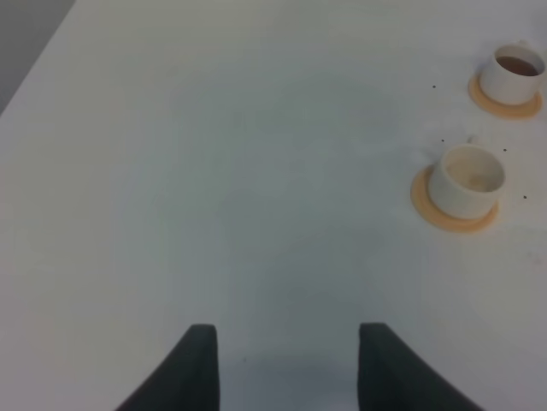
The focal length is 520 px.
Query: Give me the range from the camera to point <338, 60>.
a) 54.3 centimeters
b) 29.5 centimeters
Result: a
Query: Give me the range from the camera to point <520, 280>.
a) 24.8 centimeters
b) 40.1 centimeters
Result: b
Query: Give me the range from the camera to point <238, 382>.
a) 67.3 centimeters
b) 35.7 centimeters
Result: b
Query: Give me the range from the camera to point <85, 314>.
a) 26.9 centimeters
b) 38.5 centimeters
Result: b
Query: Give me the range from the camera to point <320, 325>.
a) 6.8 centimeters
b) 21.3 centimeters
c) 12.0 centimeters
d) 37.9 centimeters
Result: d
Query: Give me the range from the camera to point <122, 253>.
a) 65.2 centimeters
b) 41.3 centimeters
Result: b
